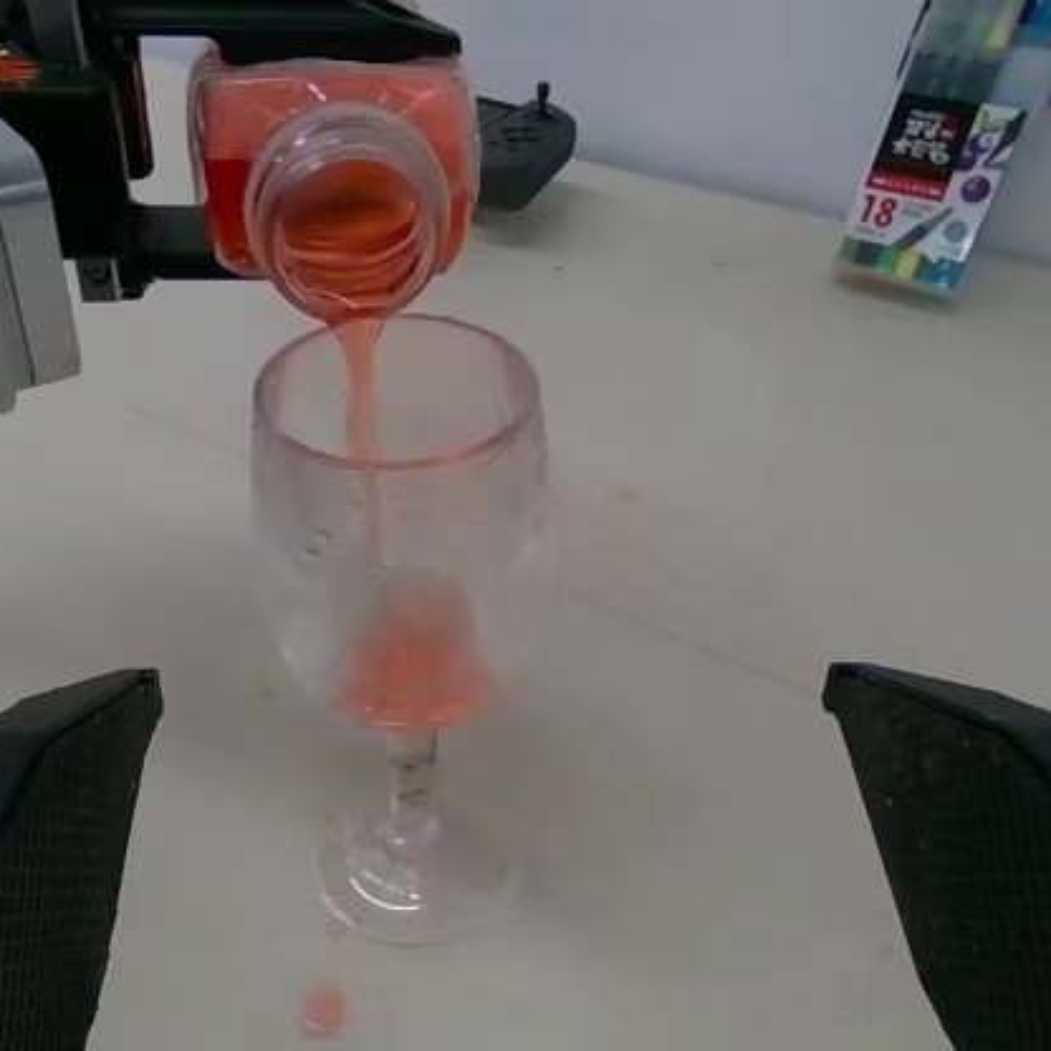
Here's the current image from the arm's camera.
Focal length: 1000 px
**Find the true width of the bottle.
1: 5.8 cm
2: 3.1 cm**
1: 5.8 cm

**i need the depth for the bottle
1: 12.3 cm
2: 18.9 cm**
2: 18.9 cm

